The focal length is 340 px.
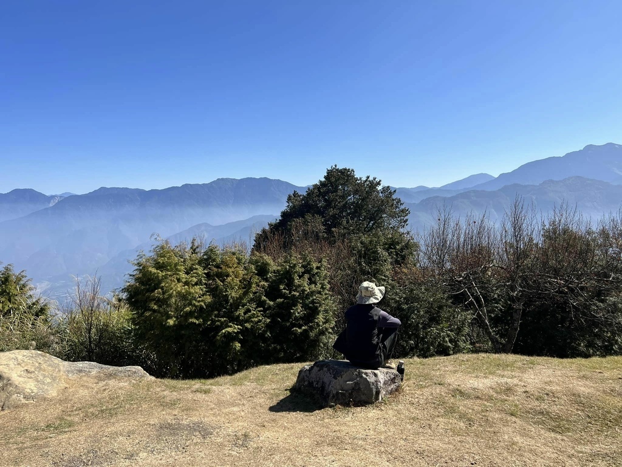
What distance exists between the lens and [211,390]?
7.55 metres

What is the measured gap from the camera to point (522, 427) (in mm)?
5285

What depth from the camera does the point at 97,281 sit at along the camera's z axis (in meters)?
11.6

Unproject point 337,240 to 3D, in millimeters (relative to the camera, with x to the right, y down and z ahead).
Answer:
(1730, 457, 22109)

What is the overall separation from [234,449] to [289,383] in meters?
3.33

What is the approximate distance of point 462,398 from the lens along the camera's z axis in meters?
6.41

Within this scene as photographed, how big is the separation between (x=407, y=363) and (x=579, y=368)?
406 cm

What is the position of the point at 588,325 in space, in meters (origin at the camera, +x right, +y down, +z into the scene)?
(10.08, 3.35, 12.28)

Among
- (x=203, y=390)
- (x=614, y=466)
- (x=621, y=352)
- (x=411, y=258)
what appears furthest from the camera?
(x=411, y=258)

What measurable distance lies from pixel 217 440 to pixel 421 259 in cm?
1394

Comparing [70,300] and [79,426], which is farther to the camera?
[70,300]

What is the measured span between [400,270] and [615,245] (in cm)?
896

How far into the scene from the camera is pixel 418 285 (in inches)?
531

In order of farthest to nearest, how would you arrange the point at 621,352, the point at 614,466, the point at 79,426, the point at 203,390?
1. the point at 621,352
2. the point at 203,390
3. the point at 79,426
4. the point at 614,466

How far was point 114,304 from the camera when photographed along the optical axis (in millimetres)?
12766

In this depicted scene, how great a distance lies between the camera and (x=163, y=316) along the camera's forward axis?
9.80 metres

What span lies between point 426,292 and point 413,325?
1561 mm

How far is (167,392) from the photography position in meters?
7.26

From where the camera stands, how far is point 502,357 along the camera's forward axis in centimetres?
949

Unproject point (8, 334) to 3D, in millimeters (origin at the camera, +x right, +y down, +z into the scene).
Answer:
(-9427, 3149, 10516)

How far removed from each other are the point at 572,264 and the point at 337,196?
67.0 ft

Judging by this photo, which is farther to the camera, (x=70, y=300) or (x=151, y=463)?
(x=70, y=300)

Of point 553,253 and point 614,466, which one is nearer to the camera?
point 614,466
